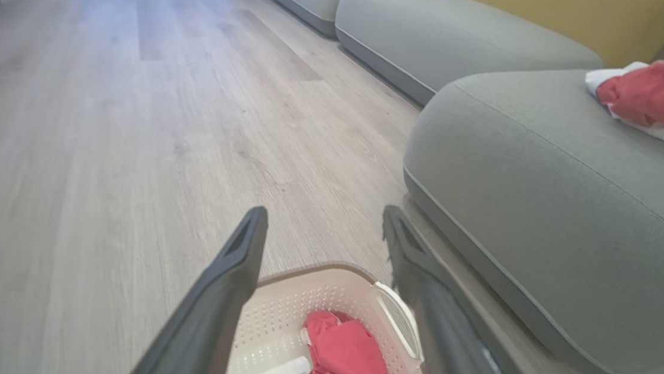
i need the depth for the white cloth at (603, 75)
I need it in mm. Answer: 517 mm
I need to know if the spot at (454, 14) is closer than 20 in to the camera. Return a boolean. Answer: false
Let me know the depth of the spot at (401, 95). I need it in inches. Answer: 51.7 in
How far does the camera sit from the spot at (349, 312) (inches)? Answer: 19.6 in
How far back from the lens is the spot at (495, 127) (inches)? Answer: 19.9 in
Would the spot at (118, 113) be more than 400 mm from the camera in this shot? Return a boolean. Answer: true
